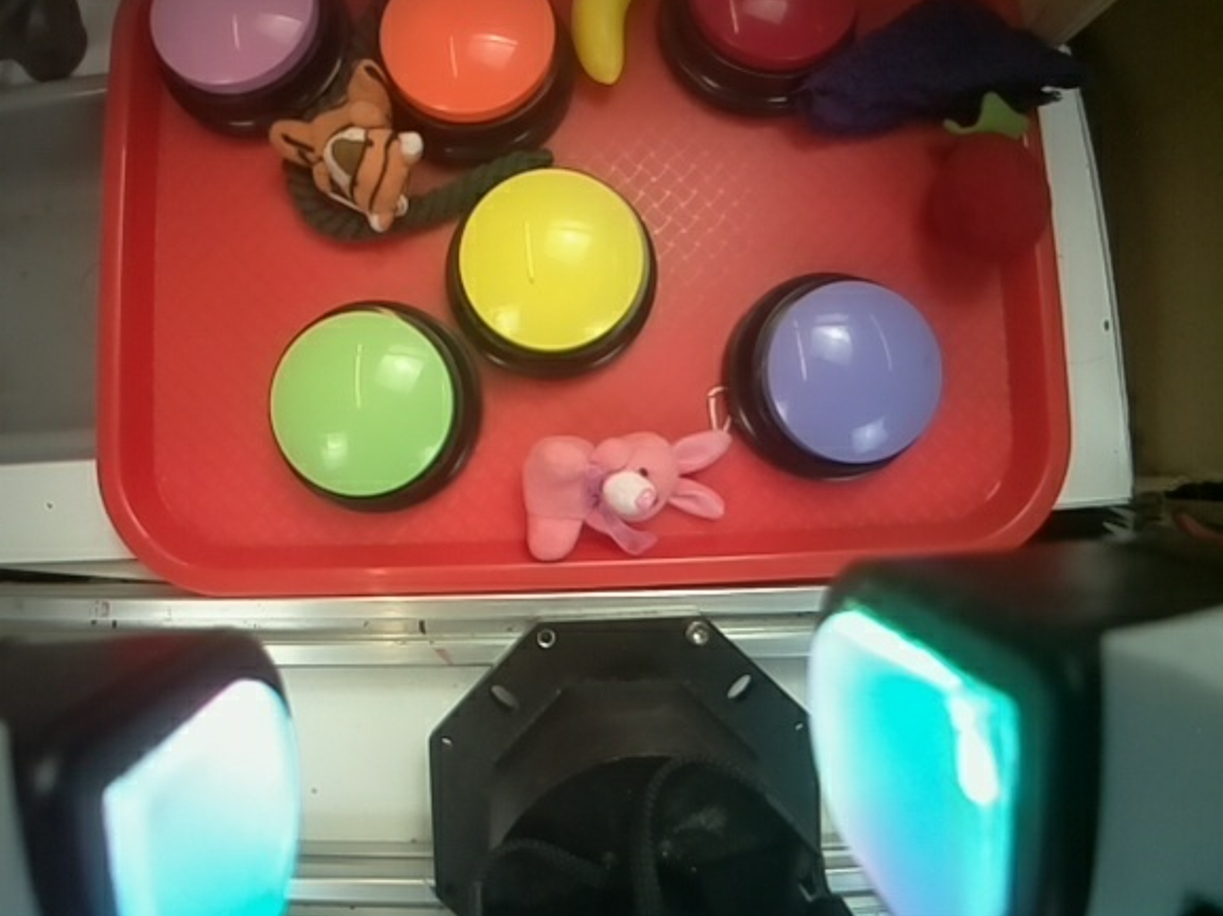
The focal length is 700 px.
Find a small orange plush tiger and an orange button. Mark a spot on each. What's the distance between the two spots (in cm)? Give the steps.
Small orange plush tiger: at (352, 149), depth ≈ 25.9 cm
Orange button: at (470, 30), depth ≈ 26.6 cm
Gap across the image ≈ 6.6 cm
Depth gap = 26.6 − 25.9 = 0.7 cm
Distance = √(gap across the image² + depth gap²) = √(6.6² + 0.7²) = 6.6 cm
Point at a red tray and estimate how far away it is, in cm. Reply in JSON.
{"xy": [216, 273], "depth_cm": 29.3}
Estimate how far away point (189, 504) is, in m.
0.288
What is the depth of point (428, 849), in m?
0.279
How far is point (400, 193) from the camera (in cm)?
26.9
